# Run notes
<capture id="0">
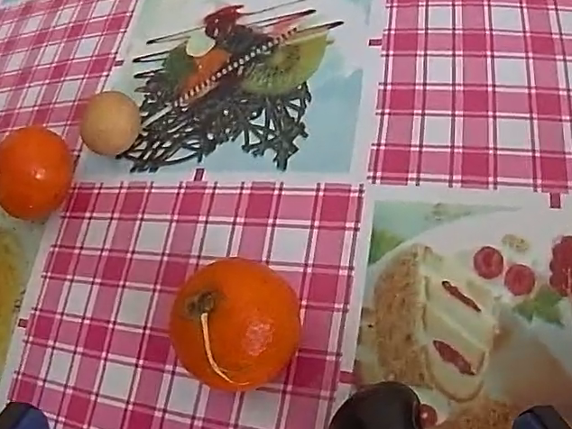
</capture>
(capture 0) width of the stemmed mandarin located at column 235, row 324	3.6 cm
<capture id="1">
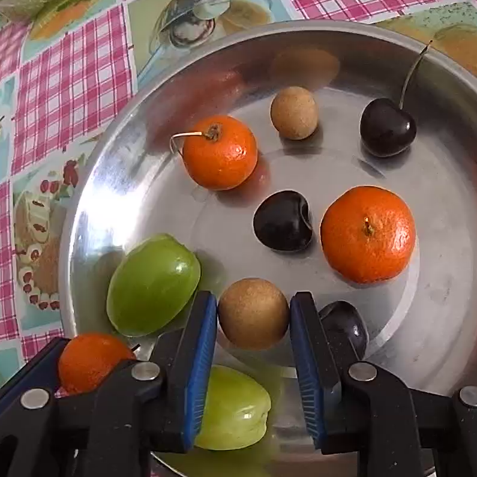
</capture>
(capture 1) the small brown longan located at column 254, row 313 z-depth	11.7 cm
